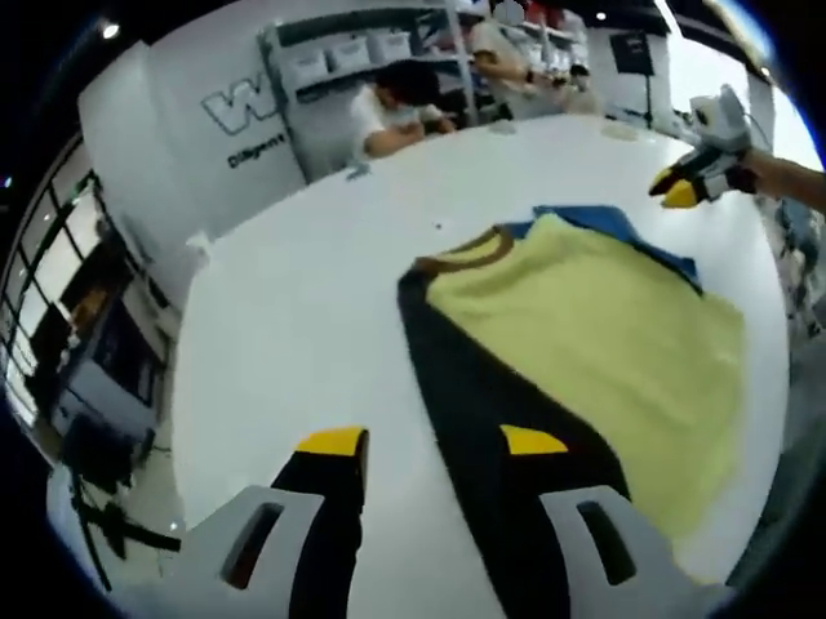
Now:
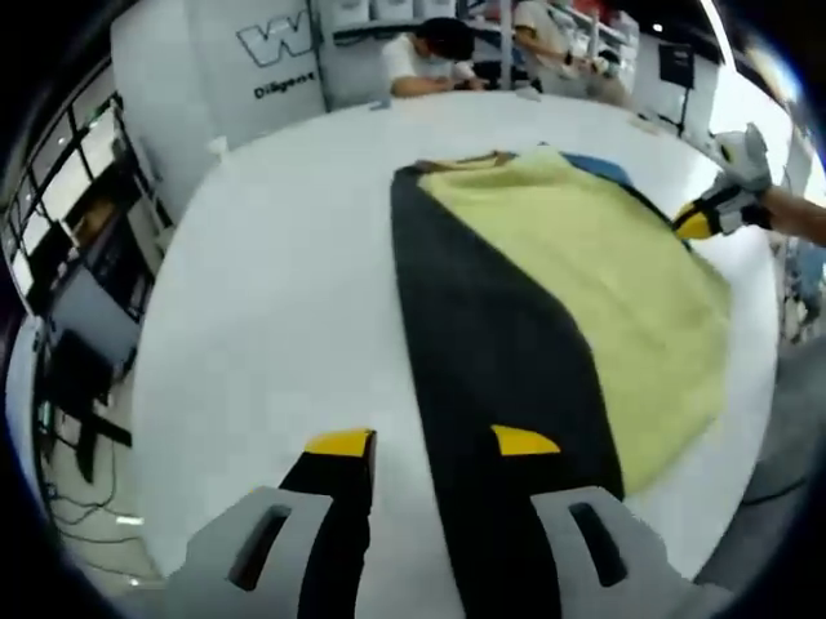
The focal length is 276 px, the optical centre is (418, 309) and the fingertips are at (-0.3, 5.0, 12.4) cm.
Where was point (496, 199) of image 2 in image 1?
[508, 300]
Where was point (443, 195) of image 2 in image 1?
[455, 310]
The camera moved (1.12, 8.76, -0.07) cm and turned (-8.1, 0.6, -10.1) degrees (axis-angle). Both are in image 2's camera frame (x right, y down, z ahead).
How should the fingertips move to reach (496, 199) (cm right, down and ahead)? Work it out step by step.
In image 1: (508, 300)
Lens distortion: too large to triangulate
Depth by eye ≈ 26.7 cm
Right of the camera ≈ 8.2 cm
Down from the camera ≈ -11.7 cm
From the fingertips = (right, down, depth) - fingertips = (8.2, -11.7, 26.7) - (-0.3, 5.0, 12.4) = (8.5, -16.7, 14.3) cm
Between the fingers? no
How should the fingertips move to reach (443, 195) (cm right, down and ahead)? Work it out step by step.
In image 1: (455, 310)
Lens distortion: too large to triangulate
Depth by eye ≈ 26.8 cm
Right of the camera ≈ 2.5 cm
Down from the camera ≈ -11.9 cm
From the fingertips = (right, down, depth) - fingertips = (2.5, -11.9, 26.8) - (-0.3, 5.0, 12.4) = (2.8, -16.9, 14.4) cm
Between the fingers? no
